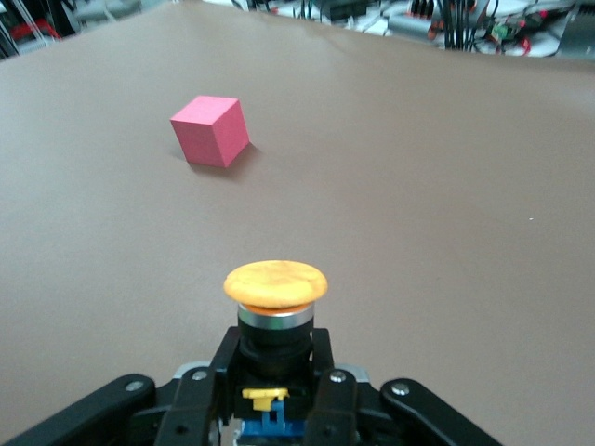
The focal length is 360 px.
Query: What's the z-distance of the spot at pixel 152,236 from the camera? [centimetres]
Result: approx. 36.1 centimetres
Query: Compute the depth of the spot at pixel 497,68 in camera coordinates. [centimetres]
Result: approx. 51.0 centimetres
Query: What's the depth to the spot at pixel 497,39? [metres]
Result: approx. 0.567 metres
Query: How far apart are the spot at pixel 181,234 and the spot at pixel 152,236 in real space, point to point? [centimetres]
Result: approx. 3.1 centimetres
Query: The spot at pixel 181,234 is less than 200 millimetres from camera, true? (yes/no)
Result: no
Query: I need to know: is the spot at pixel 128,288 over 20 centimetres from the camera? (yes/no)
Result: yes
